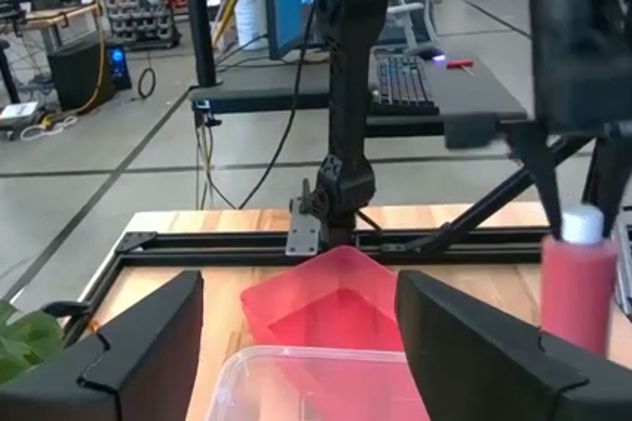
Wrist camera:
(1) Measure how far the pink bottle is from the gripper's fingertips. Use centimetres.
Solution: approx 33.1 cm
